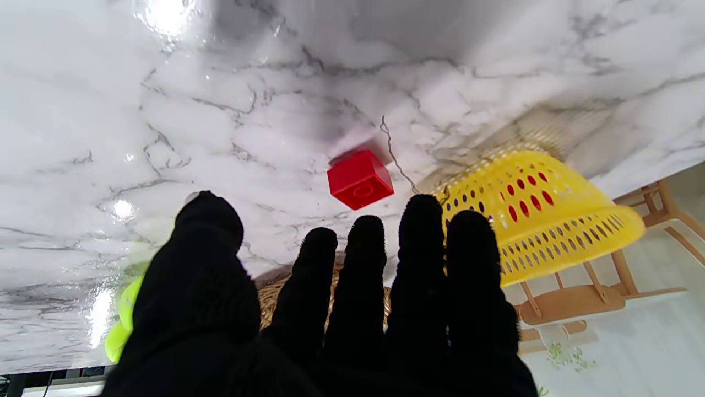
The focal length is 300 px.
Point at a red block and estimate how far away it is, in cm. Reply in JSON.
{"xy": [358, 175], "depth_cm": 18.1}
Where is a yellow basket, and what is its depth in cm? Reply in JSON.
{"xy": [537, 188], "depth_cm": 18.5}
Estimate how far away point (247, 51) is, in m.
0.12
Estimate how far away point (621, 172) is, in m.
0.29
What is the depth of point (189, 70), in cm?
12.5
